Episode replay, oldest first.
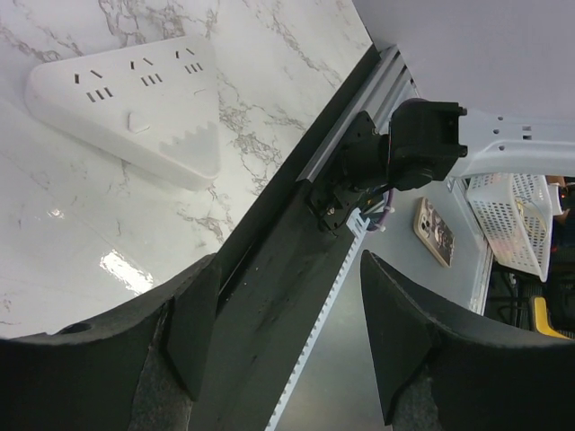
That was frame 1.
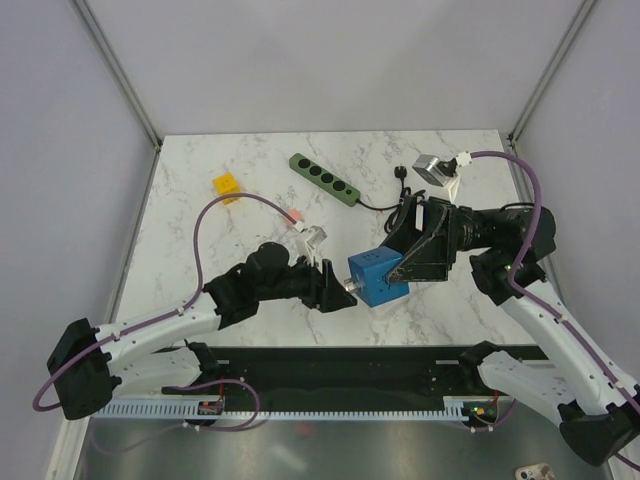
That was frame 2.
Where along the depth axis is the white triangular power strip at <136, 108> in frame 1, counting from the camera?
24.8 centimeters.
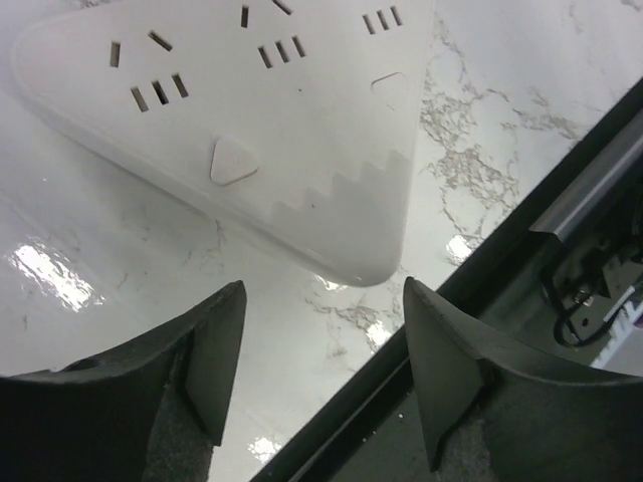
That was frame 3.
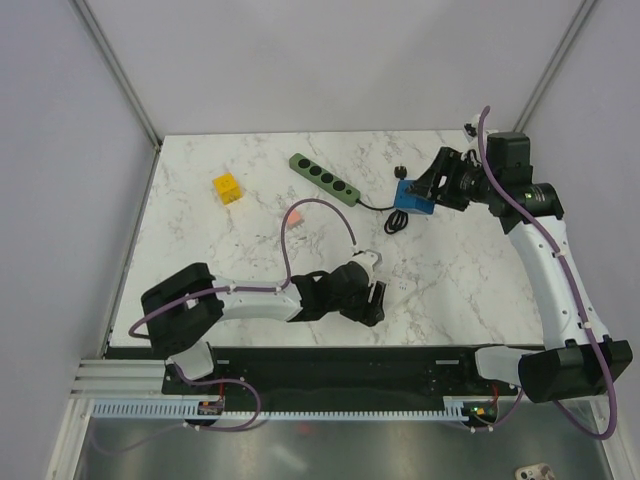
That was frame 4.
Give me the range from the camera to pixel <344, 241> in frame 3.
13.8 centimeters.
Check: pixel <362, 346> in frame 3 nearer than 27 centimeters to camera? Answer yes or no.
Yes.
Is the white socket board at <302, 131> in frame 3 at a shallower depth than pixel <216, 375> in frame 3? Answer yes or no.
No.
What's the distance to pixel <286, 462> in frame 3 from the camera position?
20.3 centimeters.
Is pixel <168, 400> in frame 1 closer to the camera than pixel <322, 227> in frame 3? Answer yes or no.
Yes.
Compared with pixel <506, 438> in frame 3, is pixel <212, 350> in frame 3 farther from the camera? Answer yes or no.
Yes.
